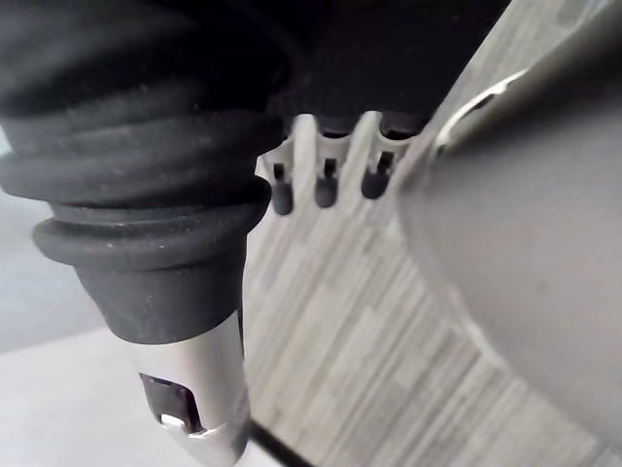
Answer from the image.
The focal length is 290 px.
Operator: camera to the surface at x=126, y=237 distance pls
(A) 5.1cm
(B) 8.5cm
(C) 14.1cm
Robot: (A)
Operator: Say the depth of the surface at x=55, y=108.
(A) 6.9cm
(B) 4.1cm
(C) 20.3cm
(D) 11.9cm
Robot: (B)
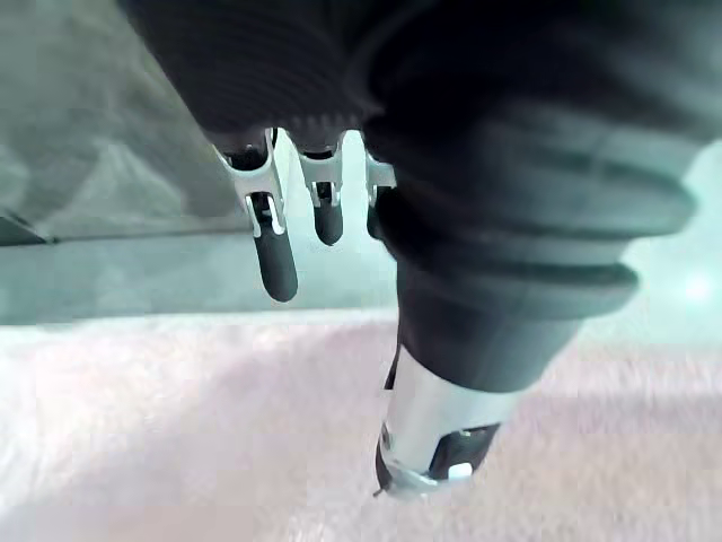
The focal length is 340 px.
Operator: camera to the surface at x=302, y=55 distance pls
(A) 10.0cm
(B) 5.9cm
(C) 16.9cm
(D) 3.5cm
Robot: (B)
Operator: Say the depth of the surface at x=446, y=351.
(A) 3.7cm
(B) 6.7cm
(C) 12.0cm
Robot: (B)
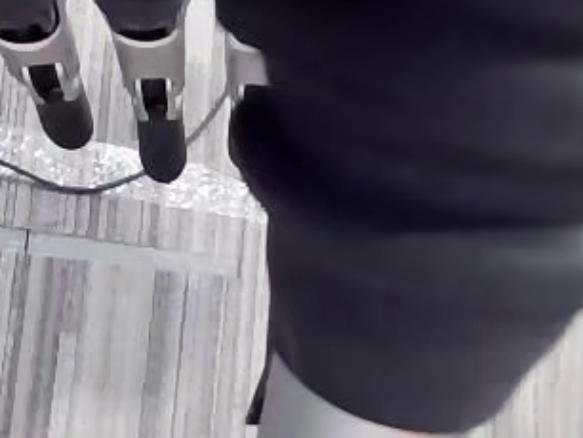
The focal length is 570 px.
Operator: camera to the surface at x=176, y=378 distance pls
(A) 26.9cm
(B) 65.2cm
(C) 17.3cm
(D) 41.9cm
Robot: (B)
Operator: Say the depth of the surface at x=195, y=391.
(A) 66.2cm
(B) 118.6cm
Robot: (A)
